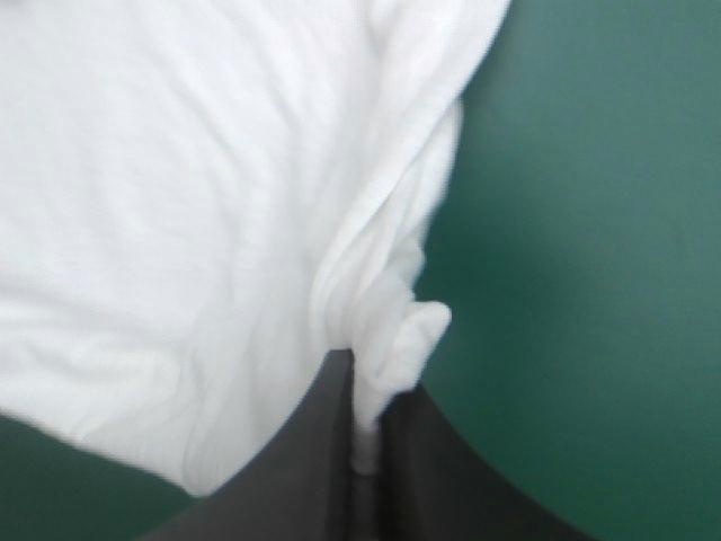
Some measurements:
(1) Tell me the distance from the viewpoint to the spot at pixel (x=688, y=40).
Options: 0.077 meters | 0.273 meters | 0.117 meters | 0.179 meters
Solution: 0.179 meters
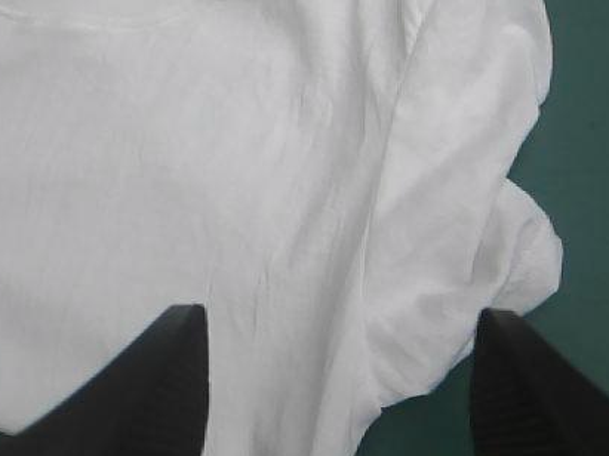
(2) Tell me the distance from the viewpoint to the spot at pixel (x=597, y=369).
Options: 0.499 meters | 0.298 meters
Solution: 0.298 meters
